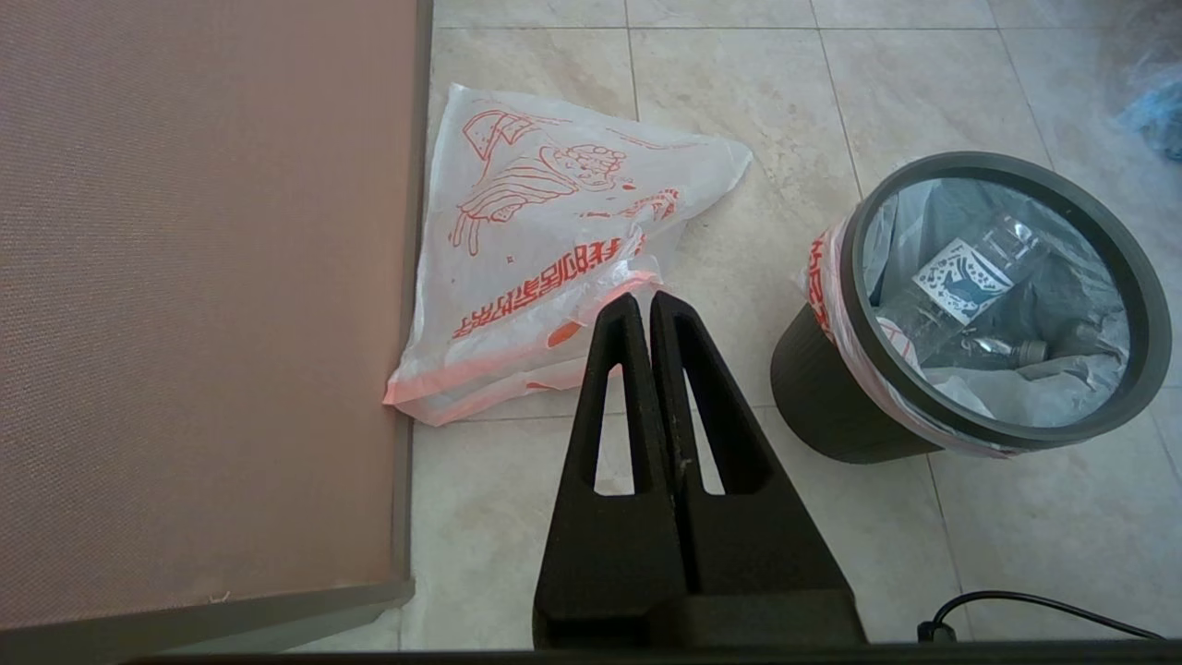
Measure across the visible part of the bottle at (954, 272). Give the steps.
Physical span ~ 6.4 cm
Edge pixels: (938, 252), (984, 308)
Span in the image = sqrt((984 - 938)**2 + (308 - 252)**2) = 72 px
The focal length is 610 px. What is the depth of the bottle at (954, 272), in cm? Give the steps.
Depth = focal length * physical span / span in the image = 610 * 6.4 / 72 = 54.2 cm
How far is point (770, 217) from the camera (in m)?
0.84
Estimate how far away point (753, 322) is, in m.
0.78
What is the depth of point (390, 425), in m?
0.57
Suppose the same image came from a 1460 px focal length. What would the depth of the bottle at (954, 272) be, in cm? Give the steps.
Depth = focal length * physical span / span in the image = 1460 * 6.4 / 72 = 129.8 cm
